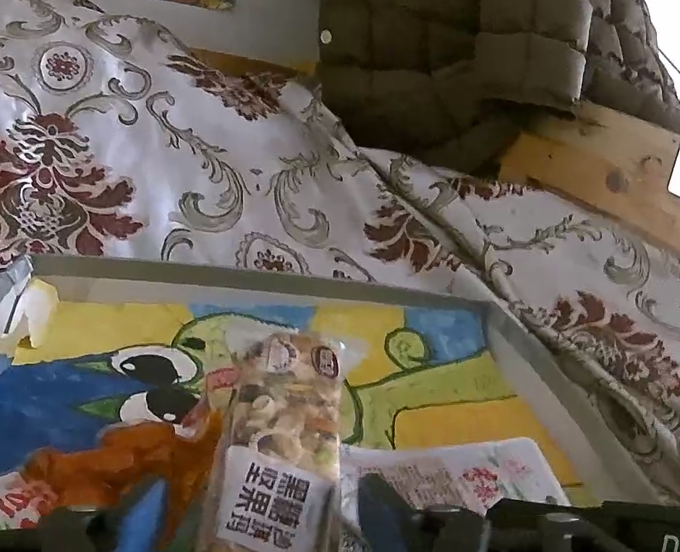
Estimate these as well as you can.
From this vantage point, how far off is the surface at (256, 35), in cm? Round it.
100
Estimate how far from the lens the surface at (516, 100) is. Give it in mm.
613
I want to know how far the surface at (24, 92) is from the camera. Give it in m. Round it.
0.43
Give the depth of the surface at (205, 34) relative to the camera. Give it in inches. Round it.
37
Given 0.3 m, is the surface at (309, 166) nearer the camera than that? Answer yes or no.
No.
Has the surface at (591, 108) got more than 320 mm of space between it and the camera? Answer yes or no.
Yes.
